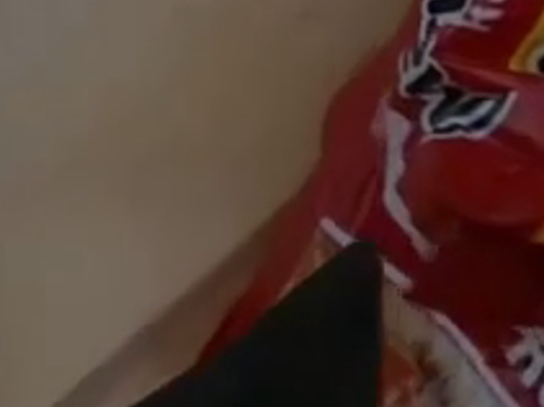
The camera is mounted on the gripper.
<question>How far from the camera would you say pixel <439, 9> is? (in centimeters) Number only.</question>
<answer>10</answer>
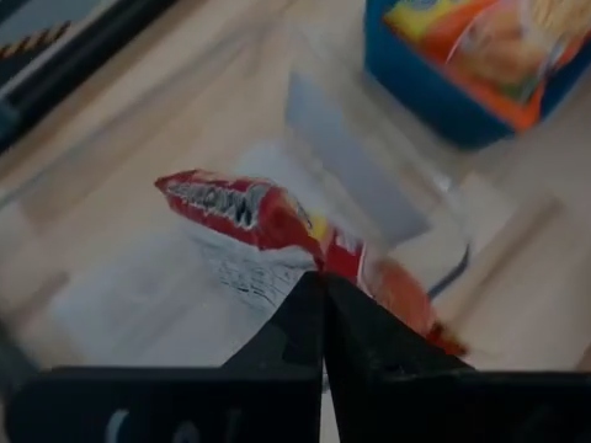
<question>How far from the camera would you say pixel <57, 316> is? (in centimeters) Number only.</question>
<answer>26</answer>
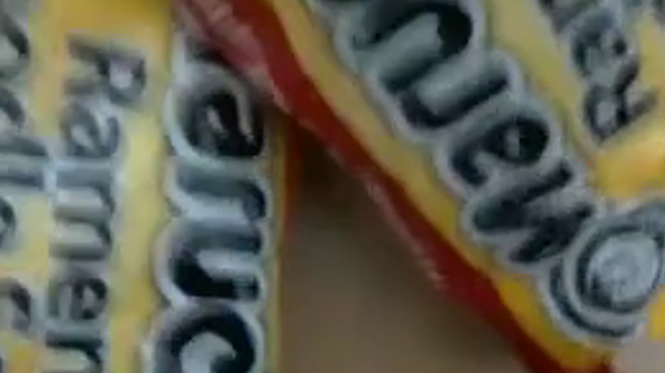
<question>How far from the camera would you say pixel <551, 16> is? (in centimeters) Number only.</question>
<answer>8</answer>
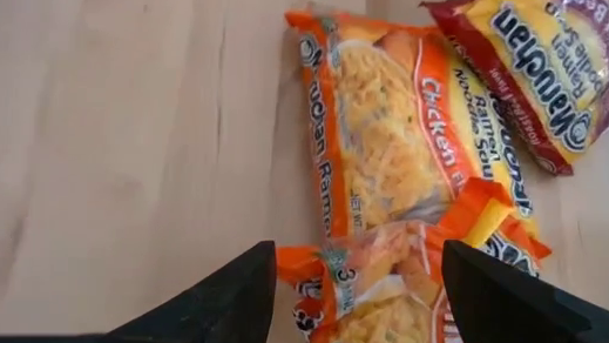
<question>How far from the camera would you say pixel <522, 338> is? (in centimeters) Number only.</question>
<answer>7</answer>
